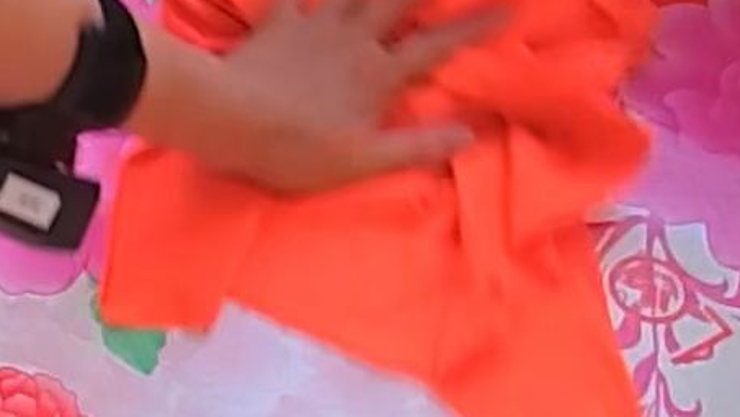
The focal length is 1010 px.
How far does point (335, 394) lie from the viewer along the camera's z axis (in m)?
0.434

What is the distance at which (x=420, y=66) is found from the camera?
50.9cm

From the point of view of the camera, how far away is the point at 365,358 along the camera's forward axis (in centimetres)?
44.2

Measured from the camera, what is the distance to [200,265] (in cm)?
45.4

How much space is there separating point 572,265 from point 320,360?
11.8 centimetres

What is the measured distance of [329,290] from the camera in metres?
0.454

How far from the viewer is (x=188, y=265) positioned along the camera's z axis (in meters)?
0.454

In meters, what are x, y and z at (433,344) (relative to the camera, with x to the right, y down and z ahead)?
(0.027, 0.059, 0.443)

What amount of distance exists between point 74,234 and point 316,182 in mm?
133

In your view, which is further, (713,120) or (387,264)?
(713,120)

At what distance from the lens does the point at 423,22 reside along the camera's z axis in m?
0.516

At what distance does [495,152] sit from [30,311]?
229 millimetres

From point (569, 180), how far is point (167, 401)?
206mm

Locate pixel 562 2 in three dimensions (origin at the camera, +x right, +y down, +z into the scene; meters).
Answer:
(0.091, -0.099, 0.504)

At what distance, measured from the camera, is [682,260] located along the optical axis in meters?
0.479

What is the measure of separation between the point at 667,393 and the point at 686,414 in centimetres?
1.1

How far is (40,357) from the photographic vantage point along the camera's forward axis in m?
0.433

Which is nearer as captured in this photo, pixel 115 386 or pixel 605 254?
pixel 115 386

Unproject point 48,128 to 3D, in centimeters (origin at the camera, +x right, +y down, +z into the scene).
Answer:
(-11.6, -2.9, 35.3)

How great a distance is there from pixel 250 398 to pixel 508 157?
0.543 ft
